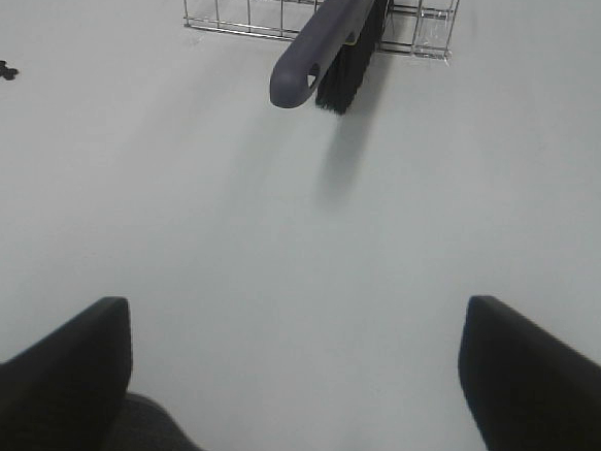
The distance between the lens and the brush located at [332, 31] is 34.8 cm.
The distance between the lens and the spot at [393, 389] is 34.5 cm.
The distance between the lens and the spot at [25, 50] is 54.1 cm.
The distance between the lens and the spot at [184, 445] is 32.0 cm.
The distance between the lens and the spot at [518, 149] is 47.8 cm.
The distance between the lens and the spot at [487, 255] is 40.8 cm.
